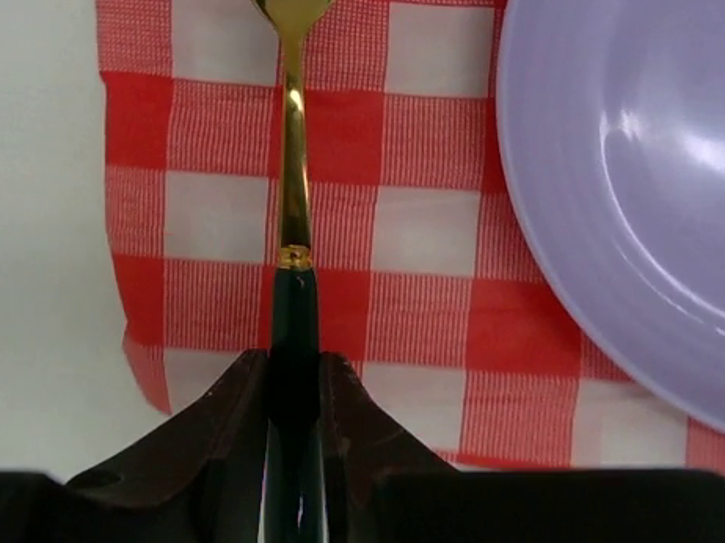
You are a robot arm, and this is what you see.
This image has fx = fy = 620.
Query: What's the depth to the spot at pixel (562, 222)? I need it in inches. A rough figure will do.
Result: The depth is 7 inches.
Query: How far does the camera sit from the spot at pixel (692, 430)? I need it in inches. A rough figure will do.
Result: I'd estimate 7 inches.
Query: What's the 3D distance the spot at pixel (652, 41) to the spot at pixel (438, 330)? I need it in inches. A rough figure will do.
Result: About 4 inches apart.
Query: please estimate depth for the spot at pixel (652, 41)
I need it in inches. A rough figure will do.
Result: About 7 inches.
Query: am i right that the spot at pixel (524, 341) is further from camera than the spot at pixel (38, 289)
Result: nope
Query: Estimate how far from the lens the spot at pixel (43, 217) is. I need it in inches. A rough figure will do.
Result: It's roughly 9 inches from the lens.
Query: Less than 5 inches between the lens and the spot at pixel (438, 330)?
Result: nope
